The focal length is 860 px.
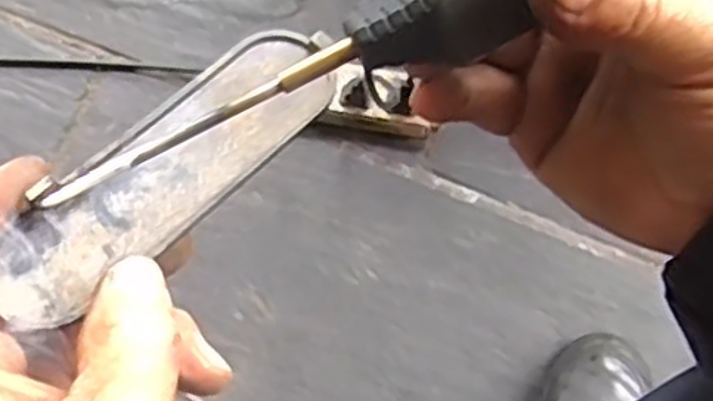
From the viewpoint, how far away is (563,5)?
216mm

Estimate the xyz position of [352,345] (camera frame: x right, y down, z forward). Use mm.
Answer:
(-5, 127, 770)

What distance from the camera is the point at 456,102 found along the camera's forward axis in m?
0.26

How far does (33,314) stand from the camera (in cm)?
23.2

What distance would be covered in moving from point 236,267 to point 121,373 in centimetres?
57.4

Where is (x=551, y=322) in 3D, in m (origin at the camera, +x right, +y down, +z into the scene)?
(0.174, 0.109, 0.799)

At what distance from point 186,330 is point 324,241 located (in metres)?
0.55

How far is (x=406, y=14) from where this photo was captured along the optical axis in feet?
0.74

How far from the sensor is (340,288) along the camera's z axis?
0.79 m

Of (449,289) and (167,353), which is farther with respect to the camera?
(449,289)

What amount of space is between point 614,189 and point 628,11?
0.07 meters

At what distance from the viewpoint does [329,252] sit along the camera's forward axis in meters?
0.79

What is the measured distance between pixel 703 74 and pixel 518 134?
7.4 cm

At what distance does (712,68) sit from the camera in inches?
8.98

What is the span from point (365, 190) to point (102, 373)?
2.017ft

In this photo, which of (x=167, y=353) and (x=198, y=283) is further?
(x=198, y=283)

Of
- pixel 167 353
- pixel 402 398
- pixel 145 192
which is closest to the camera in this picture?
pixel 167 353

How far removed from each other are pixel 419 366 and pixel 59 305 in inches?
22.09

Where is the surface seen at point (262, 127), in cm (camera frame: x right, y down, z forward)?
(-3.0, -2.3, 26.6)

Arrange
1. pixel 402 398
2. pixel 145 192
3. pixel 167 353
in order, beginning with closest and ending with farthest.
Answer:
pixel 167 353 < pixel 145 192 < pixel 402 398

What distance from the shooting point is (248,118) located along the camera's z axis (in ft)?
0.88

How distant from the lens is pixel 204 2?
842mm

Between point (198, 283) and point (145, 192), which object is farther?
point (198, 283)
